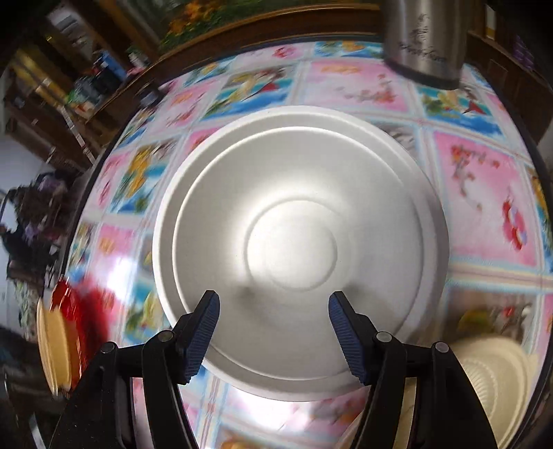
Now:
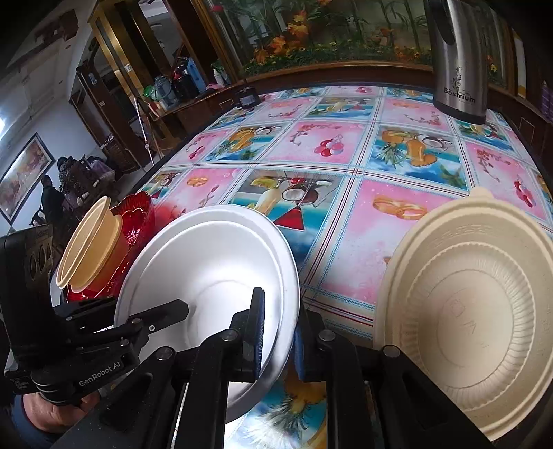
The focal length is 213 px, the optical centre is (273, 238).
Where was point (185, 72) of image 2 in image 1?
[103, 65]
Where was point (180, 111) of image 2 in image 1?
[106, 106]
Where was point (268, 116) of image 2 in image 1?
[166, 123]
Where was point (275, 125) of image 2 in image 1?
[170, 142]
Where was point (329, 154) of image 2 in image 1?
hidden
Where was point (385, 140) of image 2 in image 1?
hidden
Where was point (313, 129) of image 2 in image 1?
hidden
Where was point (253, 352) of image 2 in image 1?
on the gripper
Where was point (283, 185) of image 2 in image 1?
hidden
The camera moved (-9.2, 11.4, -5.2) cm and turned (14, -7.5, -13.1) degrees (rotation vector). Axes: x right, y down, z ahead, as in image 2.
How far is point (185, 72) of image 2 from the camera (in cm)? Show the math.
Same point in image 1: (103, 65)
Lens distortion: too large to triangulate
Depth by eye ≈ 123.2 cm
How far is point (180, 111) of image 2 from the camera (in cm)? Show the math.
Same point in image 1: (106, 106)
Lens distortion: too large to triangulate
Depth by eye ≈ 141.6 cm
